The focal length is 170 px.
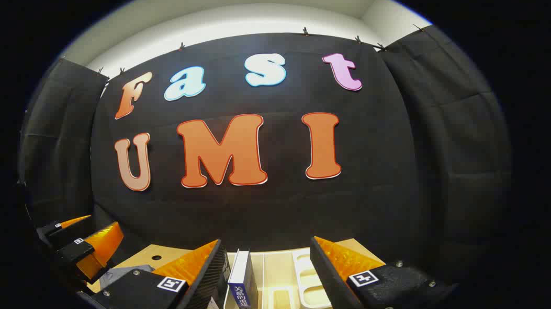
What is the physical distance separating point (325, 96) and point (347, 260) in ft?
2.309

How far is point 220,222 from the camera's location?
622 millimetres

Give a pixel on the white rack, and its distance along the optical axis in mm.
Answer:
(309, 286), 245 mm

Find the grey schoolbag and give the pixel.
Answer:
(112, 276)

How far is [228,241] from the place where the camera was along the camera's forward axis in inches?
24.64

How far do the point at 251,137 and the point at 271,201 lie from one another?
0.959 feet

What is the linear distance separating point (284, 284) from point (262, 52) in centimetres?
106.0

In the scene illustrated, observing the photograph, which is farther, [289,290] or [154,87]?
[154,87]

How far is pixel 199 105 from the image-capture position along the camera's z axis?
630 mm

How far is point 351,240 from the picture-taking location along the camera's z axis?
623 mm

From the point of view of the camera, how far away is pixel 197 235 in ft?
2.033

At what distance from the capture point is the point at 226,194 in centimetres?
62.1

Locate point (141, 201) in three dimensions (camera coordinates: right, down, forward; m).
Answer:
(-0.657, 0.246, 0.598)

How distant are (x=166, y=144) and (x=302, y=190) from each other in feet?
2.002

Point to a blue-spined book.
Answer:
[244,286]

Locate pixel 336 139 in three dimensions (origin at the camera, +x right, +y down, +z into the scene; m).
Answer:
(0.248, -0.075, 0.652)

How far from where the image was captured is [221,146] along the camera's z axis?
0.619 m

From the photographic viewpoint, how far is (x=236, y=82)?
64.7cm
